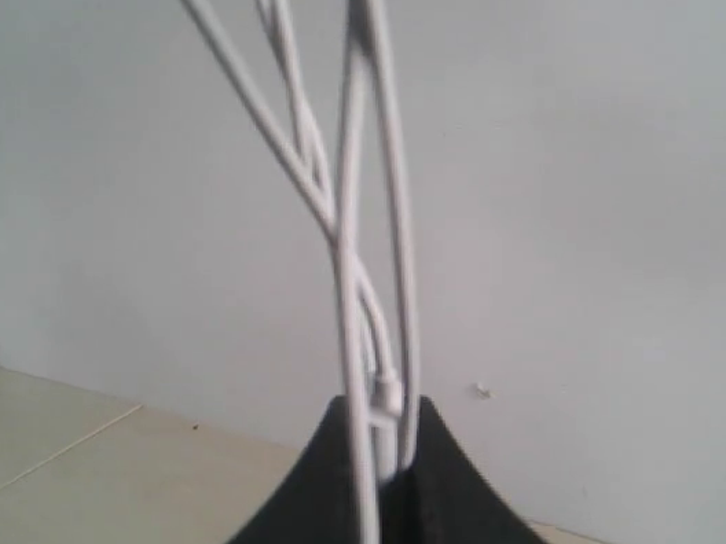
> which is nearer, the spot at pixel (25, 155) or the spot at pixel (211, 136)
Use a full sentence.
Of the spot at pixel (25, 155) and the spot at pixel (211, 136), nearest the camera position is the spot at pixel (211, 136).
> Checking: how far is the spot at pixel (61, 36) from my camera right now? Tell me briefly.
The spot at pixel (61, 36) sits 74.9 centimetres from the camera.
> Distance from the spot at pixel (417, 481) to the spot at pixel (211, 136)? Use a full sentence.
Going straight from the spot at pixel (211, 136) to the spot at pixel (417, 481) covers 63.0 centimetres.
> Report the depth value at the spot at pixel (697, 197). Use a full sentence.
The range from the camera to the spot at pixel (697, 197) is 44.1 centimetres.
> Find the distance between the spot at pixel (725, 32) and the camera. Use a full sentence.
Relative to the camera, the spot at pixel (725, 32) sits at a depth of 40.0 centimetres.
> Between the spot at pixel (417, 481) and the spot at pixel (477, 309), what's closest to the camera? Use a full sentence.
Between the spot at pixel (417, 481) and the spot at pixel (477, 309), the one closer to the camera is the spot at pixel (417, 481).
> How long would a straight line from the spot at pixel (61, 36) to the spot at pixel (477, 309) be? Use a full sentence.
As the crow flies, the spot at pixel (61, 36) to the spot at pixel (477, 309) is 54.6 centimetres.
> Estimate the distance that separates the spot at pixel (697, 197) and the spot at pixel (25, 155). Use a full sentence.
A string stretched from the spot at pixel (697, 197) to the spot at pixel (25, 155) would measure 78.1 centimetres.
